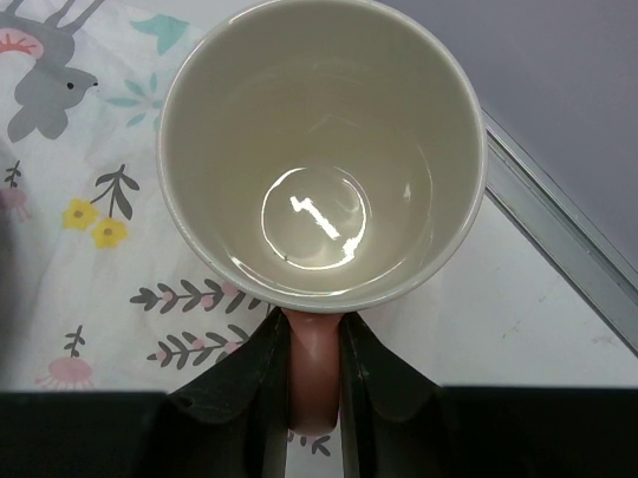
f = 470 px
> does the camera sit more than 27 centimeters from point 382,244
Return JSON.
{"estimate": false}
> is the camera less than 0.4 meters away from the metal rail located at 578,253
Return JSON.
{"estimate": true}
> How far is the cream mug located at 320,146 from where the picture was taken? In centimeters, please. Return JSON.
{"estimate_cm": 14.8}
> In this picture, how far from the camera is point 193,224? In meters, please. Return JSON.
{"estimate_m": 0.109}
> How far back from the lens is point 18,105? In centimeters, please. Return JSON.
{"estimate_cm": 21.7}
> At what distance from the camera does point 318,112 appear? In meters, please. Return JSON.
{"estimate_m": 0.140}
